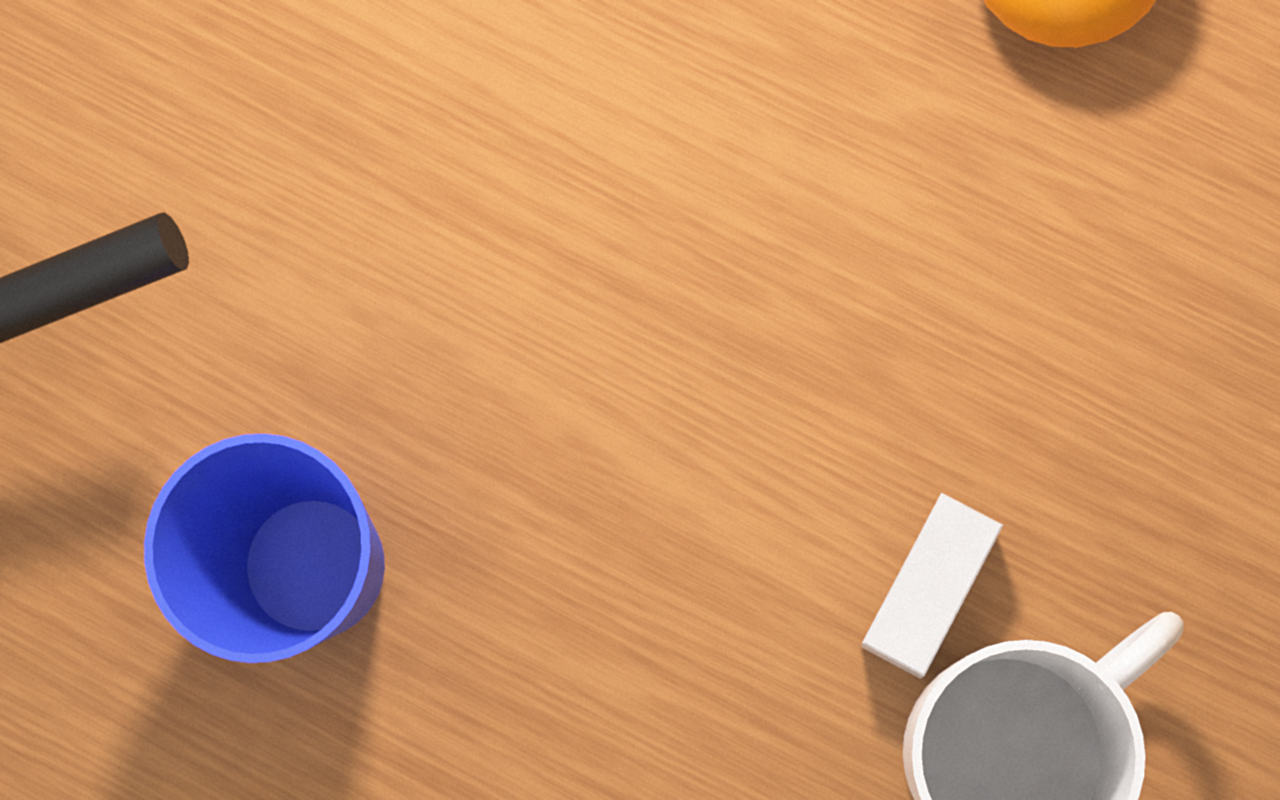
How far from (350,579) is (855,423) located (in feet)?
0.67

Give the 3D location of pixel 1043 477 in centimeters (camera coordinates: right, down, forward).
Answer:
(15.4, 3.0, 97.3)

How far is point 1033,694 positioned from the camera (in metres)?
0.96

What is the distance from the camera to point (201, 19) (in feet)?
3.35

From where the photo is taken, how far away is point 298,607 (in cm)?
98.3

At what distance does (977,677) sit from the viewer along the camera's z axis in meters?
0.96

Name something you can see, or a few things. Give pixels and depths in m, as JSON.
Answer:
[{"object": "cup", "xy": [261, 549], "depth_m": 0.987}]

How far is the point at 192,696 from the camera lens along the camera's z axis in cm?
98.6

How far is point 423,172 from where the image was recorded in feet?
3.30

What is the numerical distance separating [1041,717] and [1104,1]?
0.27 m

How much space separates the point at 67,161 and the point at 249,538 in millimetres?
171

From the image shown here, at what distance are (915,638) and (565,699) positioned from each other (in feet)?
0.46

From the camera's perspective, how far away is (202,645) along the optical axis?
2.913 feet

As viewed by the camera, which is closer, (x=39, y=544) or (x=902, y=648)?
(x=902, y=648)

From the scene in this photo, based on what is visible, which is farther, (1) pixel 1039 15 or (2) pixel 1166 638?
(1) pixel 1039 15

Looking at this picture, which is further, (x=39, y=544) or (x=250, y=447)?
(x=39, y=544)

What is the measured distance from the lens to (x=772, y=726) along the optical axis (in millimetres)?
968

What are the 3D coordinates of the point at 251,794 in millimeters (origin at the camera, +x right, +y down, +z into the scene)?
(-149, 151, 979)
